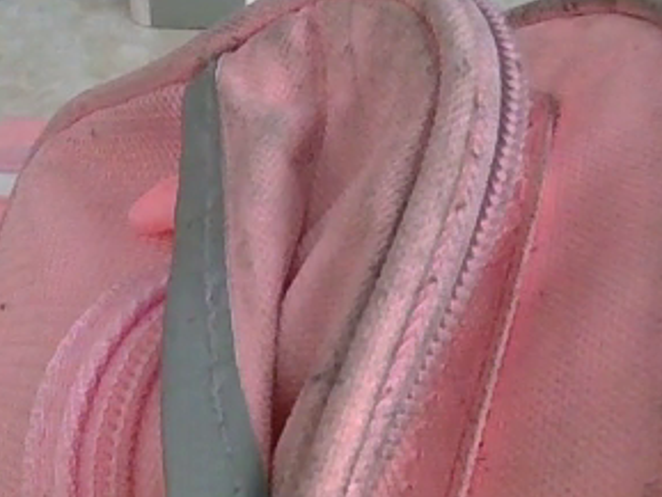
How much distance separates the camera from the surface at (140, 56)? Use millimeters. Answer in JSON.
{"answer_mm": 534}
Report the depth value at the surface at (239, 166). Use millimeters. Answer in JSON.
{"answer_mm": 130}
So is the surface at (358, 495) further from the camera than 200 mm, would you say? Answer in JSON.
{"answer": false}
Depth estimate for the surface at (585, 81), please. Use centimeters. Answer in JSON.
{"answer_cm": 13.7}
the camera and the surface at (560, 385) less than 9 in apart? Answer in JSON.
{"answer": true}
